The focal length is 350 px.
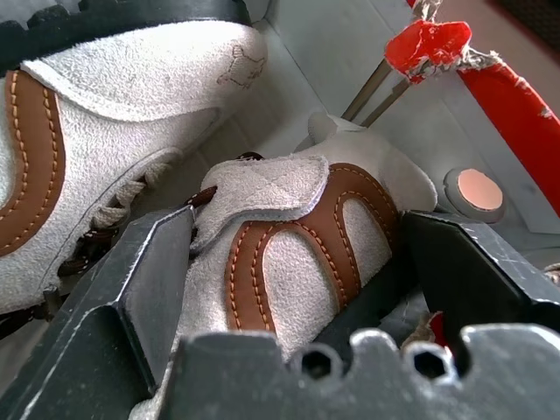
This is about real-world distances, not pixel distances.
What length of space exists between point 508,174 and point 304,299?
75 millimetres

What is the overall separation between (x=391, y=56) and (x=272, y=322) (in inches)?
3.31

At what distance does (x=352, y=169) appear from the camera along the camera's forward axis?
10.5 cm

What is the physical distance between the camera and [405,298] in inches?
3.59

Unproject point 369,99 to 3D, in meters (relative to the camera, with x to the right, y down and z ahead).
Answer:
(0.038, -0.045, 0.139)

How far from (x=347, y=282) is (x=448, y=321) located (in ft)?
0.085

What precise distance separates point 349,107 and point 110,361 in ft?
0.434

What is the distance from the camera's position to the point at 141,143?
0.101 m

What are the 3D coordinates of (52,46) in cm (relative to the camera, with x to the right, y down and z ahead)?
(-5.2, -3.8, 8.0)

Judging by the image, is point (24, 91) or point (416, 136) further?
point (416, 136)

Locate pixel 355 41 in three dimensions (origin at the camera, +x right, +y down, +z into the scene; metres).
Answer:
(0.031, -0.066, 0.134)

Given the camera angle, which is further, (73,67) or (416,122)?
(416,122)

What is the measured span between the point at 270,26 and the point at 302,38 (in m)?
0.026

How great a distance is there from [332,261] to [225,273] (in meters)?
0.029

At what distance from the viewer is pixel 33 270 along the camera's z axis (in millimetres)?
92

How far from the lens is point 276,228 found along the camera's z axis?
3.71 inches

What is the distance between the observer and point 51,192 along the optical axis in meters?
0.086

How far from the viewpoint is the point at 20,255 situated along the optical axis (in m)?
0.086

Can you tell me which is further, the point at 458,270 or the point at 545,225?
the point at 545,225

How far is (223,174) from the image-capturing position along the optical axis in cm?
10.7

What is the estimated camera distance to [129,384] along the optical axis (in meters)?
0.062
